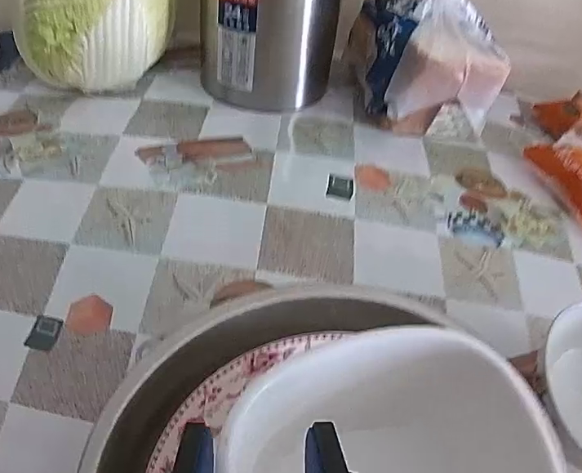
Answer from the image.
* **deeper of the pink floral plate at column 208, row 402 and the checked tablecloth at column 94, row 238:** The checked tablecloth.
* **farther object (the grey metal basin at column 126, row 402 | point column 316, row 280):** Point column 316, row 280.
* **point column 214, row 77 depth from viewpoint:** 45 centimetres.
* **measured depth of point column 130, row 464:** 18 centimetres.
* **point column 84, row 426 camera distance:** 25 centimetres.
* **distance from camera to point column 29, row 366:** 26 centimetres.
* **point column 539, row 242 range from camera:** 39 centimetres.
